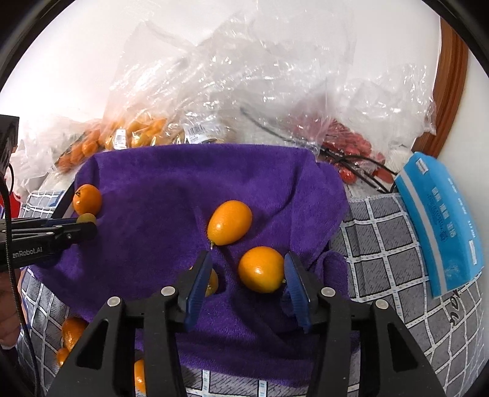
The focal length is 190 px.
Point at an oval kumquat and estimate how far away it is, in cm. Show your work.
Position in the image: (229, 223)
Edge pixels: (211, 241), (247, 205)
Span in pixels = sqrt((247 - 211)^2 + (241 - 205)^2) = 51 px
True span: about 4.1 cm
Distance from the camera = focal length * true span / span in pixels = 190 * 4.1 / 51 = 15.3 cm
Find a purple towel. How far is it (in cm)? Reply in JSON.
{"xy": [153, 183], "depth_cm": 21.2}
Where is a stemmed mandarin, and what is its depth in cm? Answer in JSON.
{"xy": [87, 198], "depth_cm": 16.3}
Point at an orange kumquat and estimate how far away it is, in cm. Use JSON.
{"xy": [261, 269], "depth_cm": 12.1}
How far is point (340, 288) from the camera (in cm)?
10.4
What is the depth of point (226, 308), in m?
0.126
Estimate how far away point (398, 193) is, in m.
0.181
